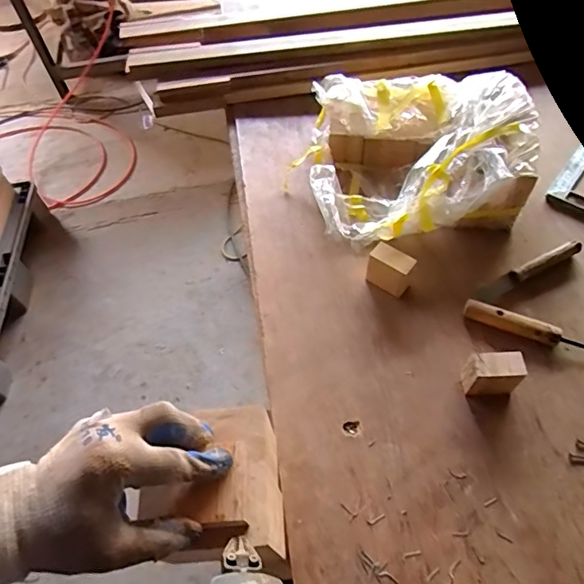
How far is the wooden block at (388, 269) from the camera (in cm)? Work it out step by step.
Opposite edges: (368, 258), (409, 280)
Actual span: about 6.6 cm
Apparent span = sqrt((409 - 368)^2 + (280 - 258)^2) = 47 px
Focal length: about 480 px
Distance = focal length * actual span / apparent span = 480 * 6.6 / 47 = 67.4 cm
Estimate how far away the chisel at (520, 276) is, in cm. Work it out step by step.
Opposite edges: (479, 300), (580, 241)
Actual span: about 16.9 cm
Apparent span = sqrt((580 - 479)^2 + (300 - 241)^2) = 117 px
Distance = focal length * actual span / apparent span = 480 * 16.9 / 117 = 69.3 cm
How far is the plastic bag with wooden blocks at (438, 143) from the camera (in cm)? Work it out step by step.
Opposite edges: (290, 166), (536, 164)
Actual span: about 38.9 cm
Apparent span = sqrt((536 - 290)^2 + (166 - 164)^2) = 246 px
Distance = focal length * actual span / apparent span = 480 * 38.9 / 246 = 75.9 cm
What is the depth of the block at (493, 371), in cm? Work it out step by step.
Opposite edges: (460, 375), (527, 373)
Actual span: about 8.3 cm
Apparent span = sqrt((527 - 460)^2 + (375 - 373)^2) = 67 px
Distance = focal length * actual span / apparent span = 480 * 8.3 / 67 = 59.5 cm
